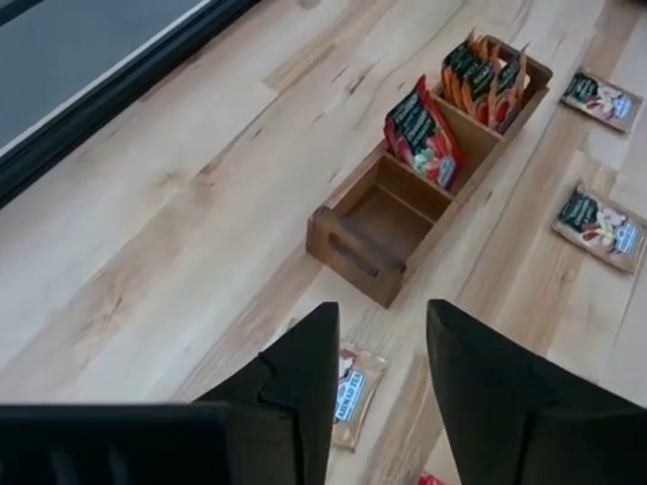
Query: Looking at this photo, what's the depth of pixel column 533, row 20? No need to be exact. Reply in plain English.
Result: It's about 19 inches away.
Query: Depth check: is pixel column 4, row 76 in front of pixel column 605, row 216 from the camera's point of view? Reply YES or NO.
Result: NO.
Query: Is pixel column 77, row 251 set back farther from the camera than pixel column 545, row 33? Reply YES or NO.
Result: NO.
